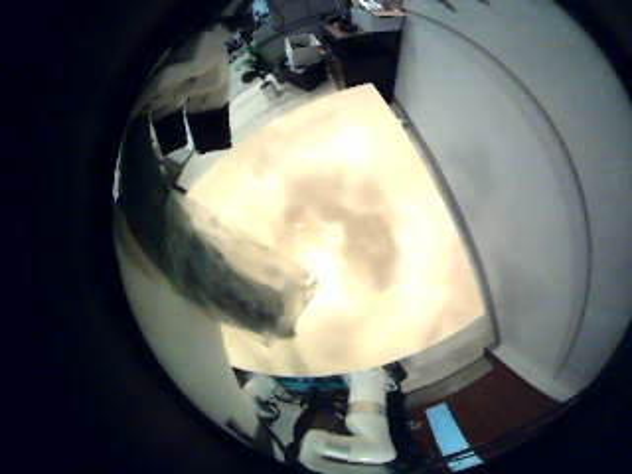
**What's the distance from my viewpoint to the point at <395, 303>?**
28.8 centimeters

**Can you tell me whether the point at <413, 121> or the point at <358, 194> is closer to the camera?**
the point at <358, 194>

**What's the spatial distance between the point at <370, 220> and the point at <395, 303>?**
19.2 centimeters

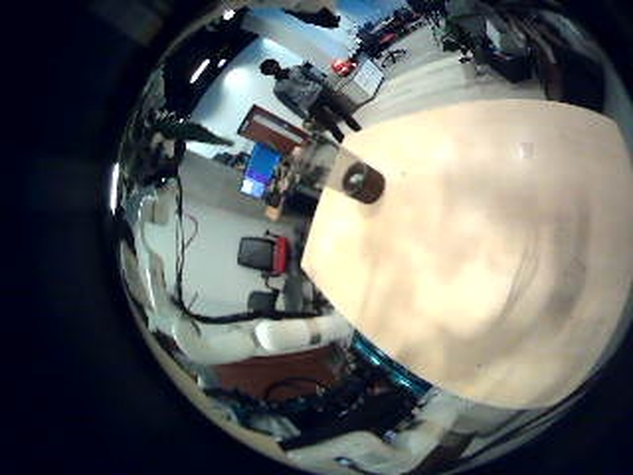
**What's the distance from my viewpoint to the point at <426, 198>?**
36.5 centimeters

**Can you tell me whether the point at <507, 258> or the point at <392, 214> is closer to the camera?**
the point at <507, 258>

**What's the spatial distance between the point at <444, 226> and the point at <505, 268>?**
15.5 centimeters

